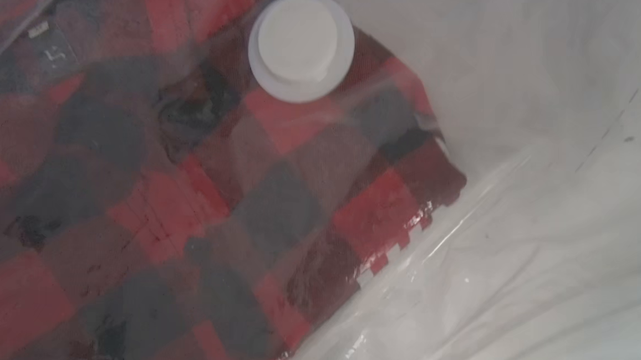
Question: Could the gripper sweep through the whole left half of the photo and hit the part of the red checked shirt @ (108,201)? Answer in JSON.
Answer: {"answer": "yes"}

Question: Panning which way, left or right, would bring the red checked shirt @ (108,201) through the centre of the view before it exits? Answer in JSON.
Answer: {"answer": "left"}

